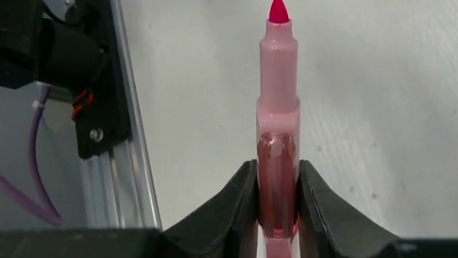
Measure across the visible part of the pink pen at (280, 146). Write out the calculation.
True span ≈ 1.2 cm
Edge pixels: (257, 146), (298, 146)
Span in pixels = 298 - 257 = 41 px
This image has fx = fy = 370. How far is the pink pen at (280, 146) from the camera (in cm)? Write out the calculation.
Depth = focal length * true span / span in pixels = 370 * 1.2 / 41 = 10.8 cm
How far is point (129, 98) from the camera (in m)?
0.38
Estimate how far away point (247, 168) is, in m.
0.12
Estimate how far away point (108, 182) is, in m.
0.36
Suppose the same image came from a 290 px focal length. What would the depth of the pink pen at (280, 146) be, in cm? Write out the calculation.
Depth = focal length * true span / span in pixels = 290 * 1.2 / 41 = 8.5 cm
